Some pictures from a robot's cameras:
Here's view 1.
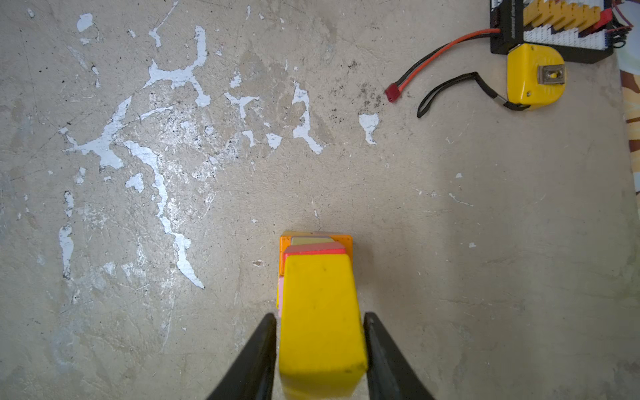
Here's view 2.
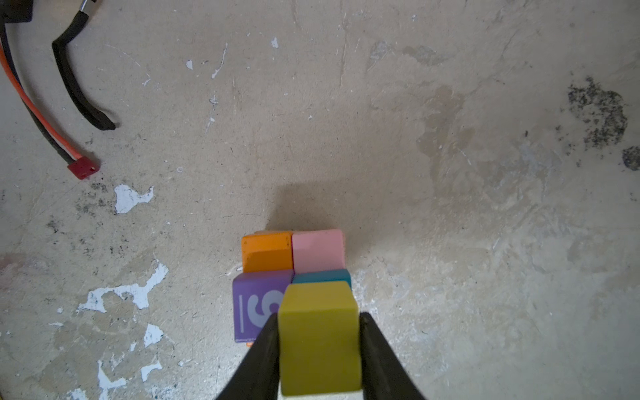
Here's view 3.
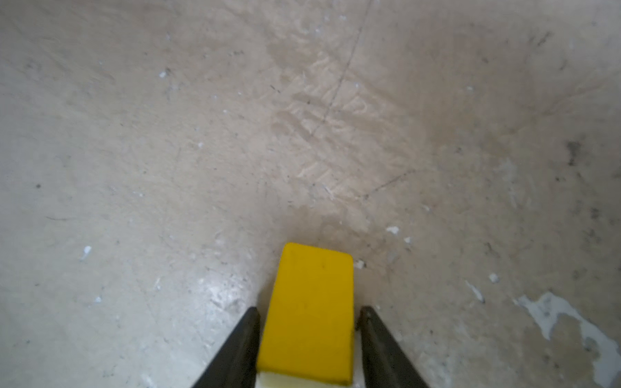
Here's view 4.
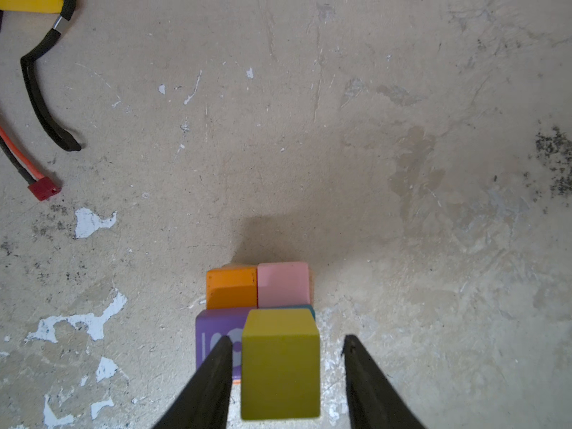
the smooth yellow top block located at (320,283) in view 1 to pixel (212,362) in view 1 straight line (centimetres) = 18.8
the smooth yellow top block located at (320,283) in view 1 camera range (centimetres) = 9.2
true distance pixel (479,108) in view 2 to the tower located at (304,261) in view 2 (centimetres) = 18.4
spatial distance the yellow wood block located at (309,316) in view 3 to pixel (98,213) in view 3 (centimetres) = 9.7
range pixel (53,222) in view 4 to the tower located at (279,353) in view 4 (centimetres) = 19.8
